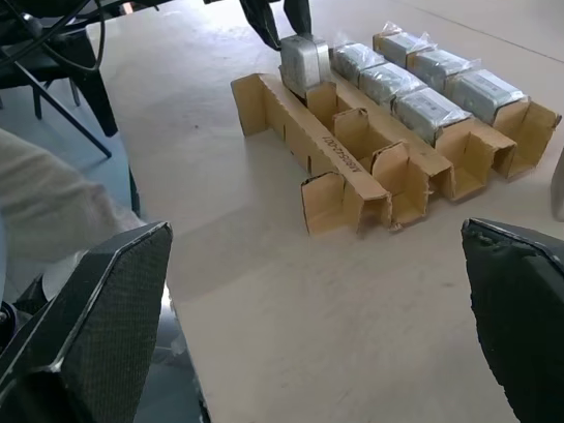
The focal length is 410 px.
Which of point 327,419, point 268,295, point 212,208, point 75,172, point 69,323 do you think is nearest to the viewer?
point 69,323

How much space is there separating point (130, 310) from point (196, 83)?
1.315 ft

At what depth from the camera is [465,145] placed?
0.841 ft

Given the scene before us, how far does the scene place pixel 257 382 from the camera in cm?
19.9

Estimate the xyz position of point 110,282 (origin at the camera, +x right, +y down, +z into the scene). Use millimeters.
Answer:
(-29, 12, 68)

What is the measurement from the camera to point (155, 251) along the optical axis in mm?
91

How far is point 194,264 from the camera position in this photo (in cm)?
26.2

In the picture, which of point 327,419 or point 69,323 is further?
point 327,419

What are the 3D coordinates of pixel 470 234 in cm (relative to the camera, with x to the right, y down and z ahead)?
(4.4, 0.5, 9.7)

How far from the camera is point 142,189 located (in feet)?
1.068

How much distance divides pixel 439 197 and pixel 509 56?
0.700 ft

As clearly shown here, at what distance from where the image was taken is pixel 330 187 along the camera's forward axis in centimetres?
23.8

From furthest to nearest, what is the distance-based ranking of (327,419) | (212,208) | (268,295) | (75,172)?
1. (75,172)
2. (212,208)
3. (268,295)
4. (327,419)

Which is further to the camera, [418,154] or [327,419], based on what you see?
[418,154]

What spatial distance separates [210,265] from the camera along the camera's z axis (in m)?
0.259

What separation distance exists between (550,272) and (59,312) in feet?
0.264

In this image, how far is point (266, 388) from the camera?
0.197 meters

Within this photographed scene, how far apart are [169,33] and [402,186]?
1.487 ft

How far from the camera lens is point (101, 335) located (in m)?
0.065

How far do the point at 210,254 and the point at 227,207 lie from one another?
4.5cm

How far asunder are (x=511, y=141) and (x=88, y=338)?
0.257 meters

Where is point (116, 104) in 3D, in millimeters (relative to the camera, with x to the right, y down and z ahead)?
(-179, -115, 435)

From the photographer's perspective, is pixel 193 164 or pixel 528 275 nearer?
pixel 528 275
